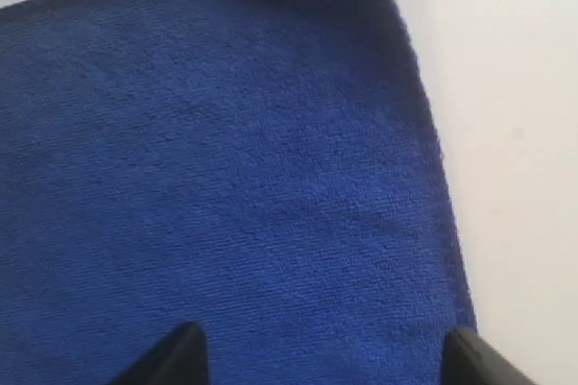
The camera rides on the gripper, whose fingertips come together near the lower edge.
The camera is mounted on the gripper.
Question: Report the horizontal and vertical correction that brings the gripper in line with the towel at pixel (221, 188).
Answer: Left: 3.1 cm, up: 2.6 cm.

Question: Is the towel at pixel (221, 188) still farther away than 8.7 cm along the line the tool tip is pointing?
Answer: No.

